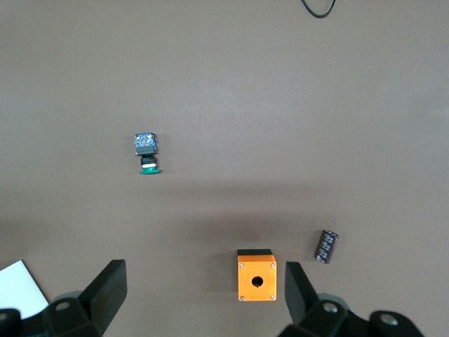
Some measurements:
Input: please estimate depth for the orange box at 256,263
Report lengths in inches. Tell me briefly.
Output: The depth is 20.1 inches.
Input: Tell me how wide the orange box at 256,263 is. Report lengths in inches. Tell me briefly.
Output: Around 2.8 inches across.
